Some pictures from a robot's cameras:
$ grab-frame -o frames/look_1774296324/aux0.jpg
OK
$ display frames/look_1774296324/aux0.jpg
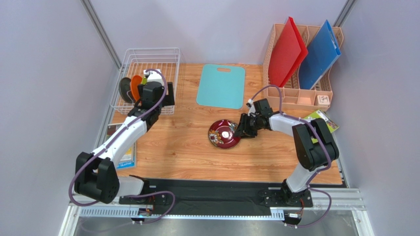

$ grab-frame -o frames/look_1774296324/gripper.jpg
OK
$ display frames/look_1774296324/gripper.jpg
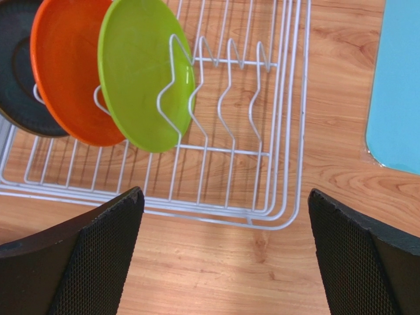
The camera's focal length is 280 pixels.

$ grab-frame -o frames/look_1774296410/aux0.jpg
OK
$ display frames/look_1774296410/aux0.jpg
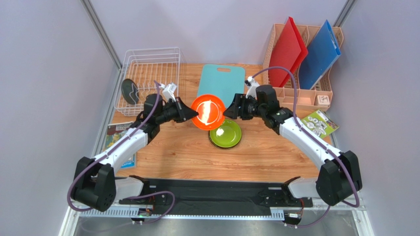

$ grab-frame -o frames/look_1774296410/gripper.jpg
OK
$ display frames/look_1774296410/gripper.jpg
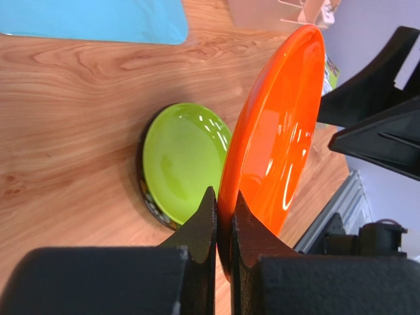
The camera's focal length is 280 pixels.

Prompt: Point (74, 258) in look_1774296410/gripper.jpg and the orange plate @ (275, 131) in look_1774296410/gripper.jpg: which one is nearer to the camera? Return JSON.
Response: {"result": "point (74, 258) in look_1774296410/gripper.jpg"}

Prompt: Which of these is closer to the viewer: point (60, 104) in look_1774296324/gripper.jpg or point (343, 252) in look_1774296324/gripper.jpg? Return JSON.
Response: {"result": "point (343, 252) in look_1774296324/gripper.jpg"}

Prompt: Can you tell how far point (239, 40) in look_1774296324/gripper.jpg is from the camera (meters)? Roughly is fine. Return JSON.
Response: {"result_m": 0.37}

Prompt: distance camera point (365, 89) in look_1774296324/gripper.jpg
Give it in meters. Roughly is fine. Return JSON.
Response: {"result_m": 0.34}

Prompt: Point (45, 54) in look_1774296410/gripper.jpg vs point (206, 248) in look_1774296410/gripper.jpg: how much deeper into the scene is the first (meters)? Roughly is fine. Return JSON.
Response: {"result_m": 0.20}

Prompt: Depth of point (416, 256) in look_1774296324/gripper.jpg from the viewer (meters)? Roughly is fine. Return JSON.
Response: {"result_m": 0.06}

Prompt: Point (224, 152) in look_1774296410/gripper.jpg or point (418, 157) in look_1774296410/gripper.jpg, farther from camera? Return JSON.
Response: {"result": "point (224, 152) in look_1774296410/gripper.jpg"}

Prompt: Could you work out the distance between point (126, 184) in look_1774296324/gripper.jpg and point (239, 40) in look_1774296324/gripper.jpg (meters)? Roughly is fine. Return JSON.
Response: {"result_m": 0.23}

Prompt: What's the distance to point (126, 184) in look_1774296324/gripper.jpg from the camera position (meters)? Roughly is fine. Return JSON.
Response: {"result_m": 0.34}

